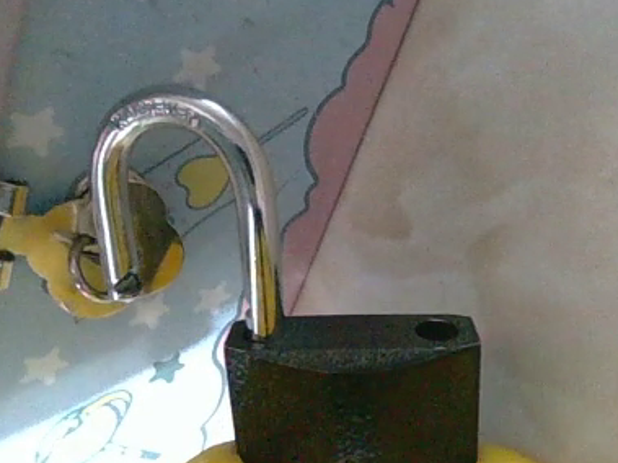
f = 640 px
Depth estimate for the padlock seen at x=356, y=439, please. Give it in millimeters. 79 mm
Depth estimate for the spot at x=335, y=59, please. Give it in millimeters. 104 mm
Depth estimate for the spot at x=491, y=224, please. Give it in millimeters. 94 mm
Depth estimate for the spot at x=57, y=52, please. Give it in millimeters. 81 mm
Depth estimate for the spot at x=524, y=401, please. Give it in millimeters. 88 mm
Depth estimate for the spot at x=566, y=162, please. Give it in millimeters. 86 mm
